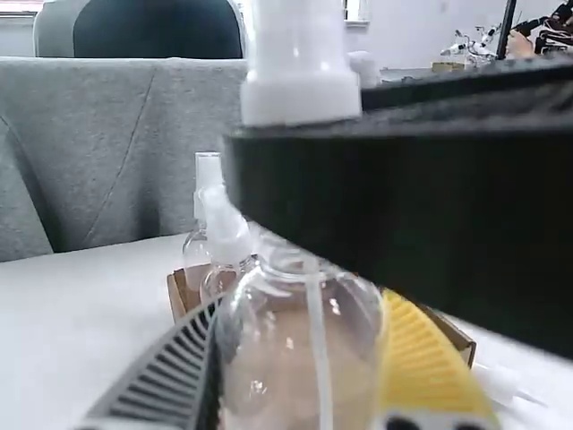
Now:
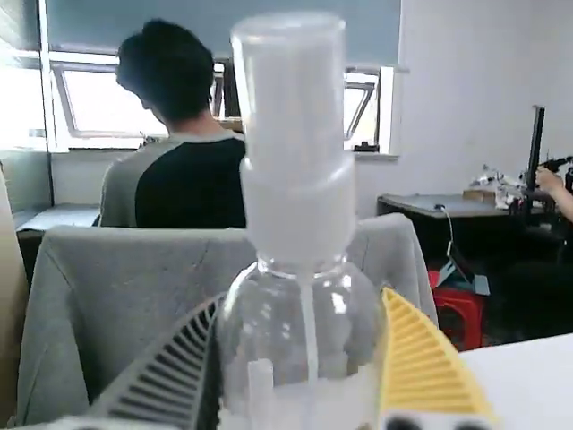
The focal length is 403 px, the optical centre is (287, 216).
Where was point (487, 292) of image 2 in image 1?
hidden
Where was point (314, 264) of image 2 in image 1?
moved
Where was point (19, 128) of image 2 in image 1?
out of view
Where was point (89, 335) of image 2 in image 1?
[37, 176]
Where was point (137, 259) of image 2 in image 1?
[76, 90]
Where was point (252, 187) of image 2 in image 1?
moved
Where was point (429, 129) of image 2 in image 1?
out of view
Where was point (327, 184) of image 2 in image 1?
moved
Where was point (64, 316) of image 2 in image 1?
[7, 156]
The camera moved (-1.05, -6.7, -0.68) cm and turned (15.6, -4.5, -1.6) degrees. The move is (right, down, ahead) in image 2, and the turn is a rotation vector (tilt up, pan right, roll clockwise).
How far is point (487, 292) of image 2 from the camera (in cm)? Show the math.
Same point in image 1: hidden, so can't triangulate
Depth by eye ≈ 184.9 cm
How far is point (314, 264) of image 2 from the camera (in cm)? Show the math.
Same point in image 1: it moved, so can't triangulate
Depth by eye ≈ 9.1 cm
